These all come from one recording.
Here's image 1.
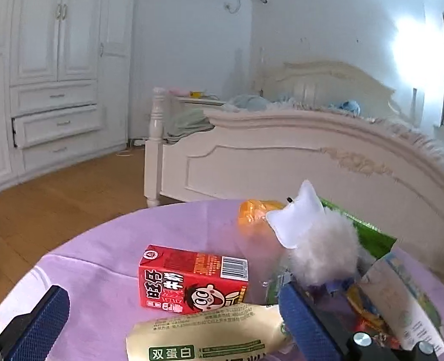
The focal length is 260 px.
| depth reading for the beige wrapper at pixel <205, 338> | 17 cm |
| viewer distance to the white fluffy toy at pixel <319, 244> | 22 cm |
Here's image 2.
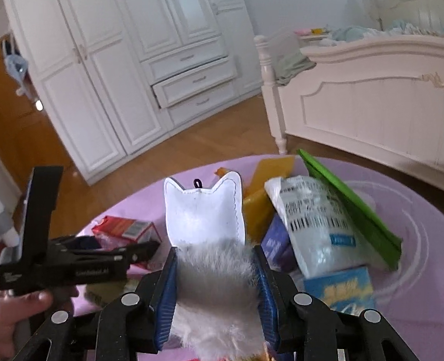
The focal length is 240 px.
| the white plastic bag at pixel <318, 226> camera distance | 17 cm |
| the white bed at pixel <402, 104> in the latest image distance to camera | 66 cm |
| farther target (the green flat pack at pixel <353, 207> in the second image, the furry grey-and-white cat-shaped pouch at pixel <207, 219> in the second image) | The green flat pack |
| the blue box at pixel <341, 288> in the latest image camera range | 12 cm |
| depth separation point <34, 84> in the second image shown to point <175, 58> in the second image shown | 60 cm |
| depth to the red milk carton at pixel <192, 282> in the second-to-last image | 20 cm |
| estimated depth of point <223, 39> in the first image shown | 287 cm |
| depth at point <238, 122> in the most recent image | 208 cm |
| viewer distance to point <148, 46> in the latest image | 182 cm |
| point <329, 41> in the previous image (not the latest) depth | 263 cm |
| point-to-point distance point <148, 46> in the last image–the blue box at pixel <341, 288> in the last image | 224 cm |
